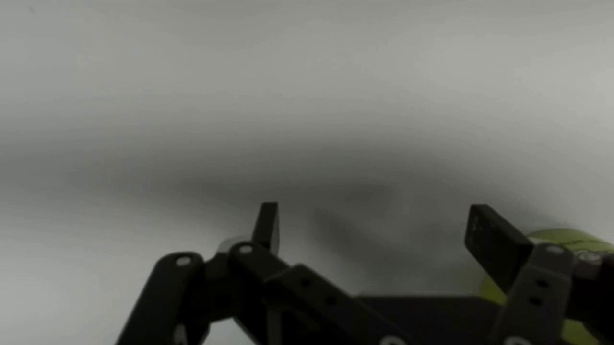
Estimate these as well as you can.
Depth ordering question: the spot at column 223, row 322 in front of the spot at column 129, row 86 relative to the camera? (yes/no)
=> No.
How far are the spot at column 129, row 86 and the spot at column 223, row 322 from each other?
=> Looks like 5.9 inches.
Order the spot at column 509, row 244 and the spot at column 180, row 278 by distance to the camera: which is closest?
=> The spot at column 180, row 278 is the nearer one.
In this image, is the spot at column 53, row 295 over 20 inches away from the camera? (yes/no)
=> No.
How far into the scene is the spot at column 579, row 100, counting from the camera?
=> Looks like 7.2 inches.
What is the distance between the camera and the spot at column 29, row 46?
=> 7.3 inches, roughly.
Estimate how far the spot at column 29, row 46 lies from the spot at column 579, row 100 in the physical scene.
=> It's about 11.4 inches.
